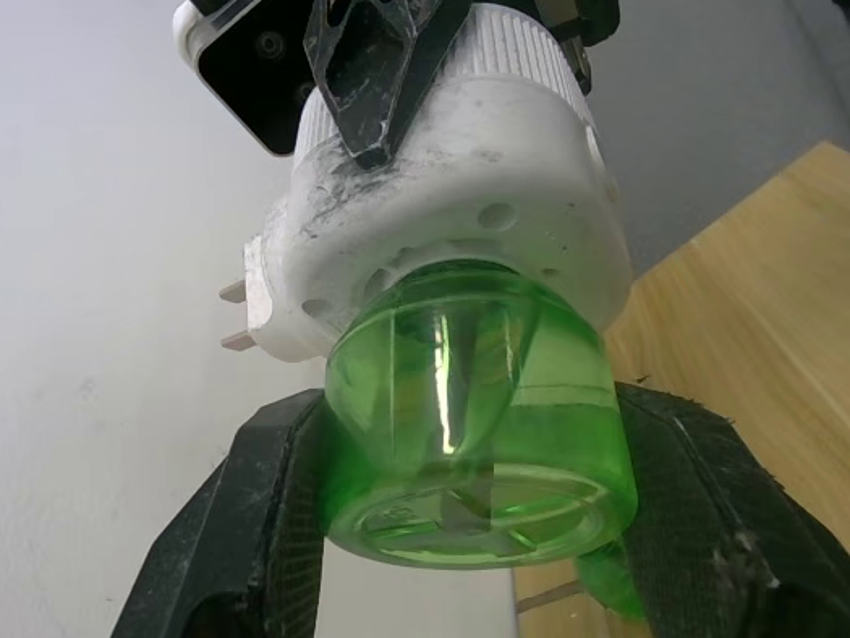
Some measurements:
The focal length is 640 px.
Could you tell me the width of the green liquid bottle? Roughly is fine.
Answer:
roughly 4 centimeters
i need the depth for the green liquid bottle
Roughly is fine.
Answer:
roughly 7 centimeters
